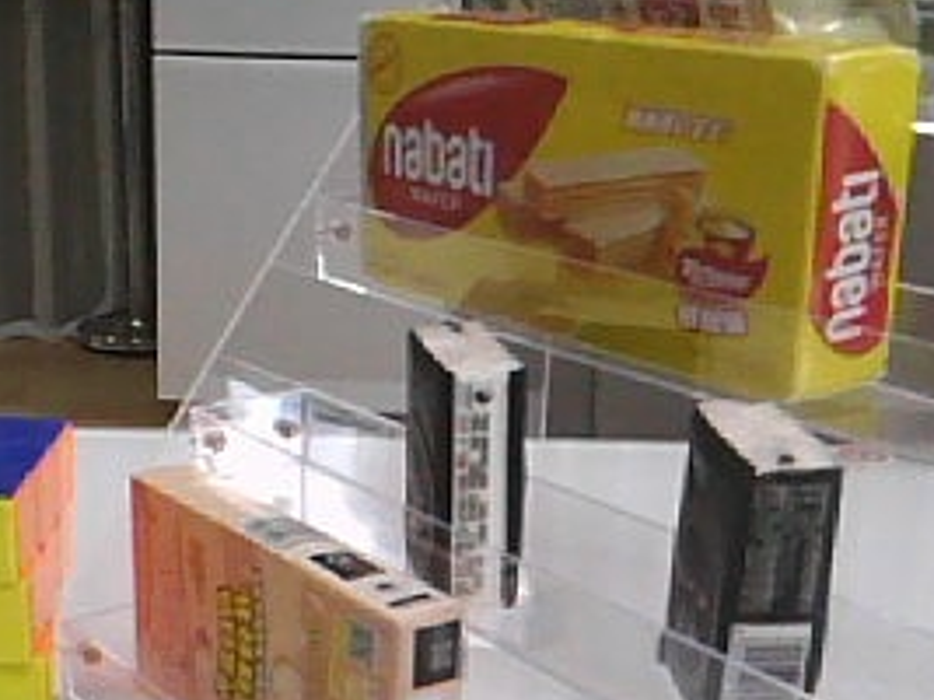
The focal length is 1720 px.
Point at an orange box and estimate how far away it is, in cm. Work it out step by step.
Pixel: (676, 201)
Endpoints: (619, 351), (642, 34)
Apparent size = √((642 - 619)² + (351 - 34)²) = 318 px
Real size ≈ 8.8 cm
Distance = focal length × real size / apparent size = 1720 × 8.8 / 318 = 47.6 cm
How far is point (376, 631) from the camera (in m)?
0.476
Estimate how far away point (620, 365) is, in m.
0.504
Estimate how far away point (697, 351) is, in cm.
47.9
